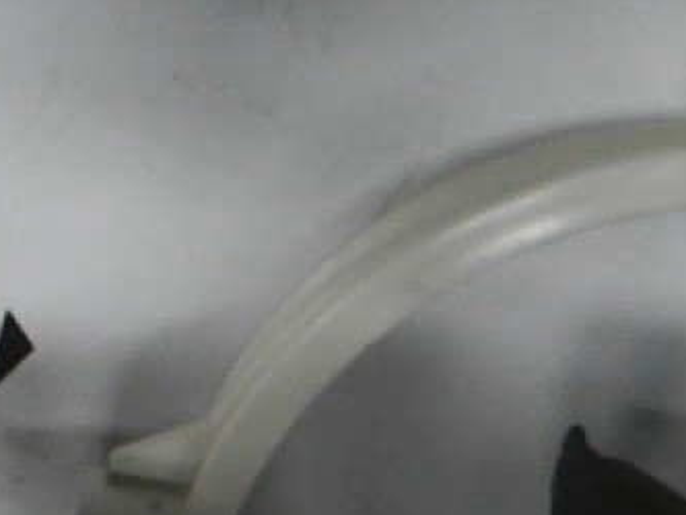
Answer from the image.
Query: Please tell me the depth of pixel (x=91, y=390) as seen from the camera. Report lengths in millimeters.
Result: 130 millimeters.
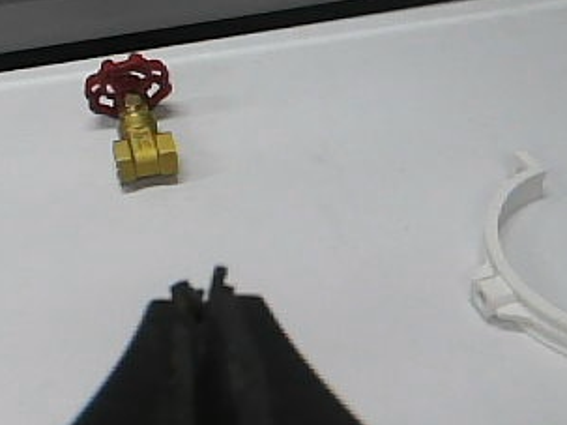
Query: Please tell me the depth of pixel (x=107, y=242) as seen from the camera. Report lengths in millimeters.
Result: 483 millimeters.
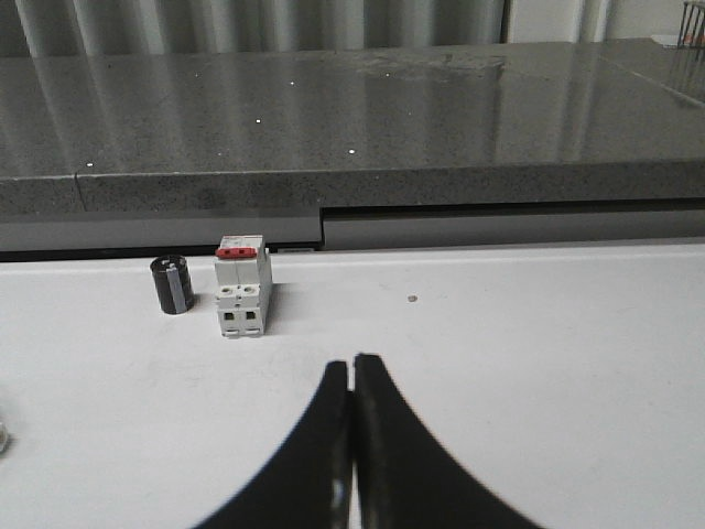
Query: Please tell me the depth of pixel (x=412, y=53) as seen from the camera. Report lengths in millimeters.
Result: 966 millimeters.
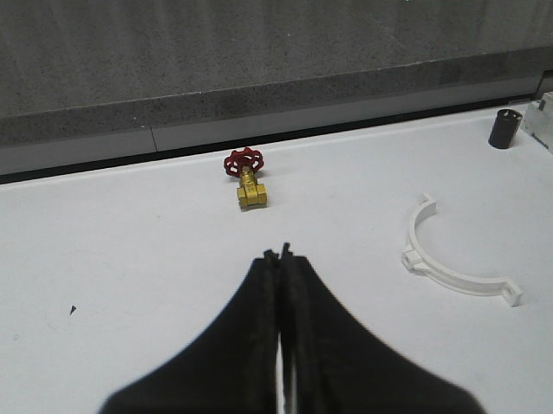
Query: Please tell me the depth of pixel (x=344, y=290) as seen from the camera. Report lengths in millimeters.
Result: 428 millimeters.
